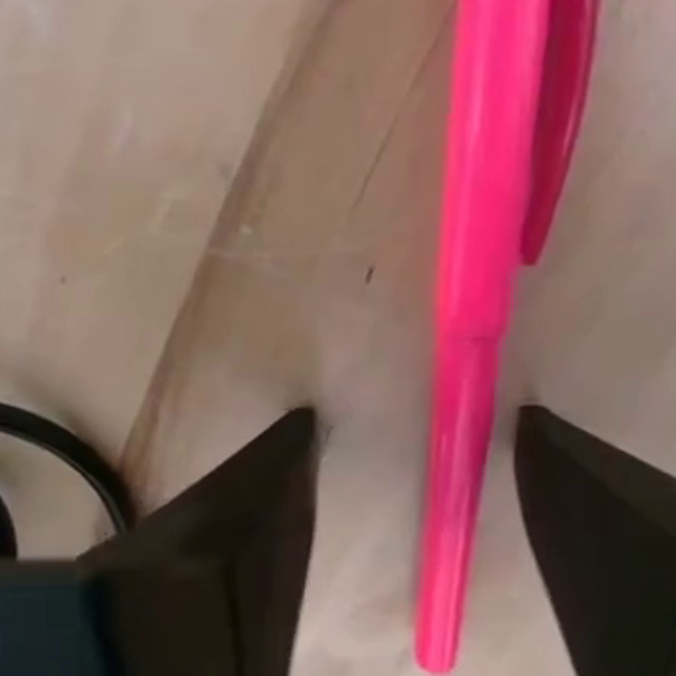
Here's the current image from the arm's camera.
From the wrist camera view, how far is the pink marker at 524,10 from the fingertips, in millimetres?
Around 68 mm
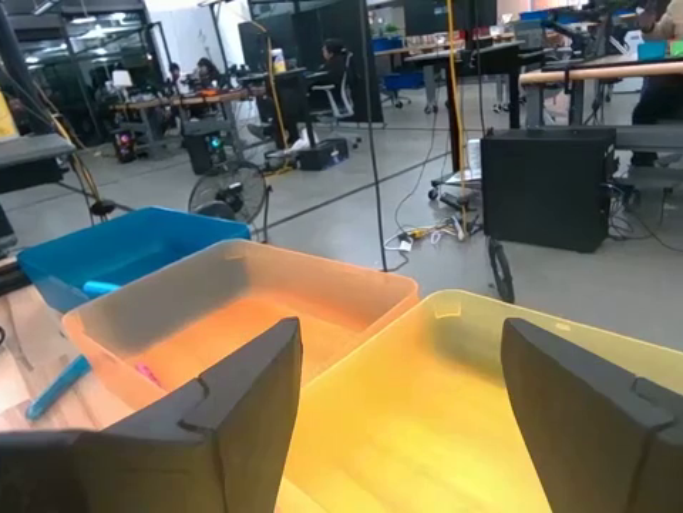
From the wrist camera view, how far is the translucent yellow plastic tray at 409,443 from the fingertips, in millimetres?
Around 214 mm
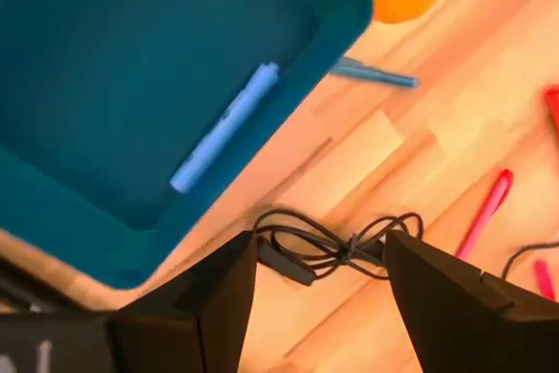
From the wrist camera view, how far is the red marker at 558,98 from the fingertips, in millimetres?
Around 344 mm
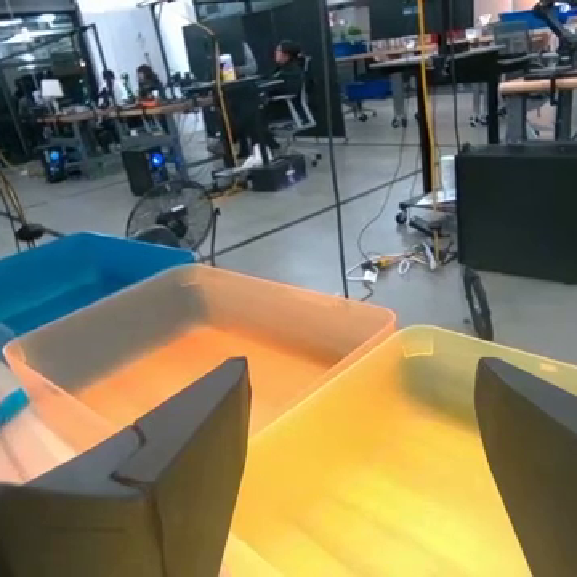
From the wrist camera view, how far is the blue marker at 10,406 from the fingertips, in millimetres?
Around 429 mm
